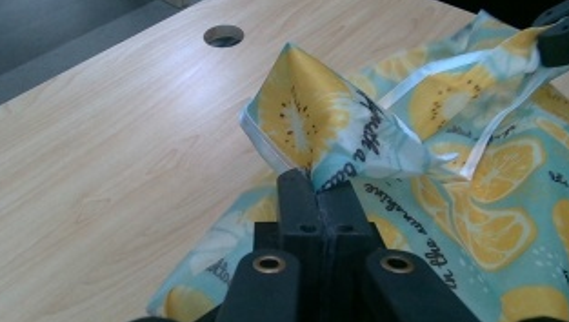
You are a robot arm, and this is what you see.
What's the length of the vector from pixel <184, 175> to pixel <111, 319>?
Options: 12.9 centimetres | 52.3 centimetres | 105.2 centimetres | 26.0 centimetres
12.9 centimetres

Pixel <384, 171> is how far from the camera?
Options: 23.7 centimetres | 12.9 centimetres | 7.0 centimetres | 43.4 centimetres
12.9 centimetres

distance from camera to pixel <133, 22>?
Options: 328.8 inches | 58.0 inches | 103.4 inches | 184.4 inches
58.0 inches

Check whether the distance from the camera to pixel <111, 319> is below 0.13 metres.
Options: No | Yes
No

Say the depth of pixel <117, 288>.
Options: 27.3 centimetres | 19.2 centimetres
27.3 centimetres

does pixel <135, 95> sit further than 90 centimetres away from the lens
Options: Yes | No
No

